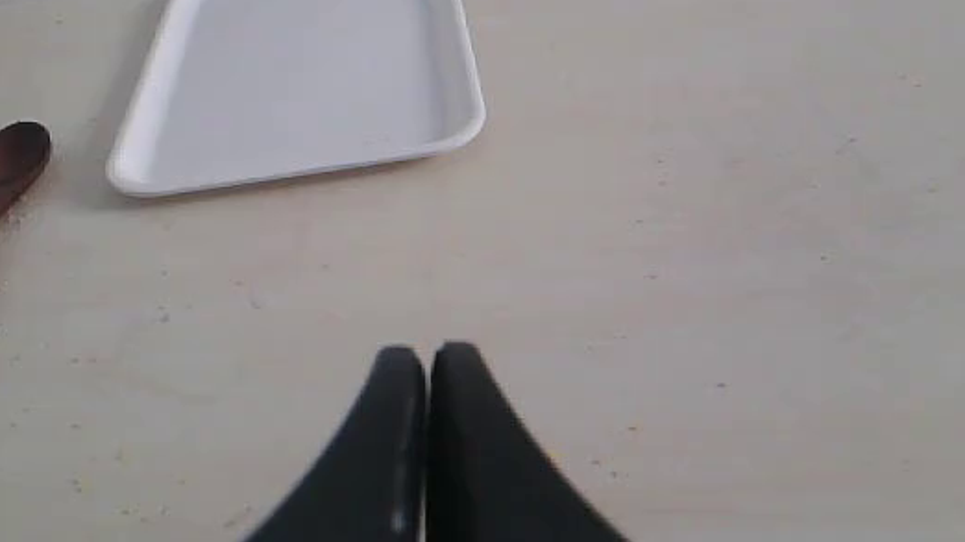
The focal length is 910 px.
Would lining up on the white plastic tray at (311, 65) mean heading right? no
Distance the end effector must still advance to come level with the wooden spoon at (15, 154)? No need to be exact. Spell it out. thirty-six centimetres
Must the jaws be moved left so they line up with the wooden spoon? yes
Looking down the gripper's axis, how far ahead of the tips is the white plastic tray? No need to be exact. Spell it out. forty-three centimetres
